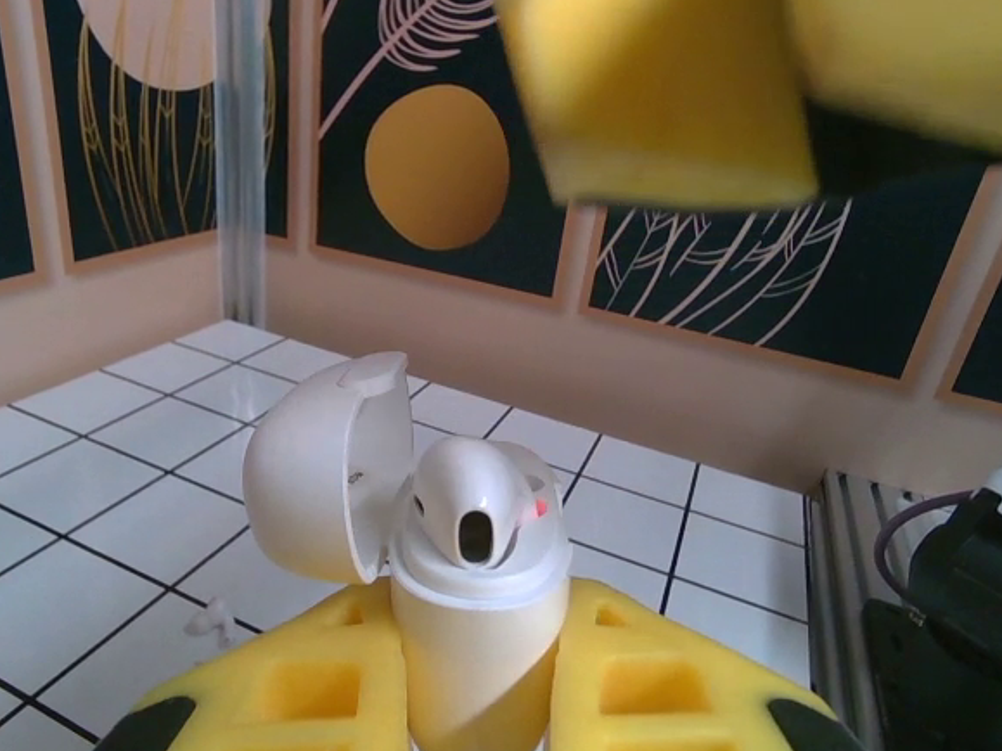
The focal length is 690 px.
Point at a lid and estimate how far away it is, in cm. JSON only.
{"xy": [329, 454], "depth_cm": 7.0}
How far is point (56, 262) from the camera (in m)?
0.660
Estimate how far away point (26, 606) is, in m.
0.422
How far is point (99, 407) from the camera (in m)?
0.649
